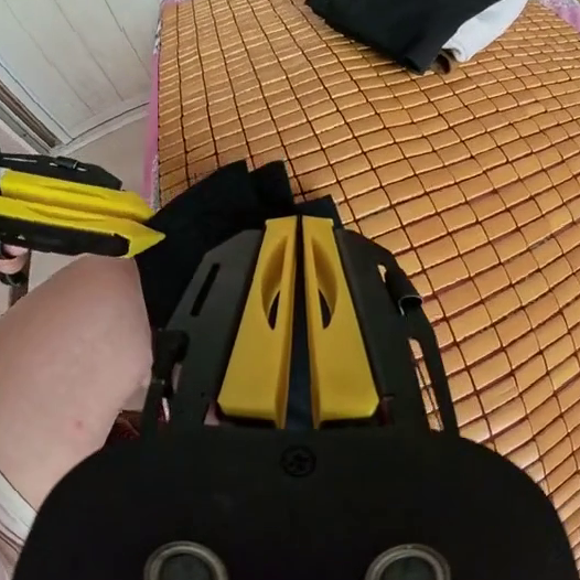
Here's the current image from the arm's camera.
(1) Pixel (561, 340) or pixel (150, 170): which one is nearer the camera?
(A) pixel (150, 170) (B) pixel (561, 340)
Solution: B
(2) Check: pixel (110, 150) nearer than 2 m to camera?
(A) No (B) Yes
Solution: B
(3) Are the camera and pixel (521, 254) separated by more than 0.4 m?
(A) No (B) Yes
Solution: A
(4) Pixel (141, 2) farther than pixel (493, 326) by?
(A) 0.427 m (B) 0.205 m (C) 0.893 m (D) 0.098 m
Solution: A
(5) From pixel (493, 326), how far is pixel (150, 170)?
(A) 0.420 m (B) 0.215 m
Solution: A
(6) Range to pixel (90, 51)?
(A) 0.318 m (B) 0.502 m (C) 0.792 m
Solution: C
